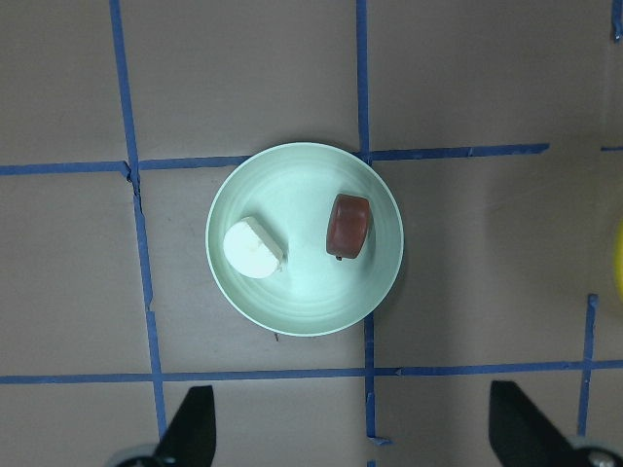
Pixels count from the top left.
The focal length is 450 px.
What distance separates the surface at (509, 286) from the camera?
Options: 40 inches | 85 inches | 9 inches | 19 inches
19 inches
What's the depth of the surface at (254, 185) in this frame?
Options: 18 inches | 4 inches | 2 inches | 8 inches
18 inches
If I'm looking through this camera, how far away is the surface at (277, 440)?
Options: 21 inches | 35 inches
21 inches
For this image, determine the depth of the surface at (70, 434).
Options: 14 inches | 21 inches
21 inches
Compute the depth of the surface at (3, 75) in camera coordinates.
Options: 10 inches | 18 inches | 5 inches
18 inches
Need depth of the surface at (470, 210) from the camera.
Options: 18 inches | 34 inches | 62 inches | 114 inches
18 inches
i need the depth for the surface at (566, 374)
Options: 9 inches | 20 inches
20 inches
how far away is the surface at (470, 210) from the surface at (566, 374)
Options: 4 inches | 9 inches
9 inches
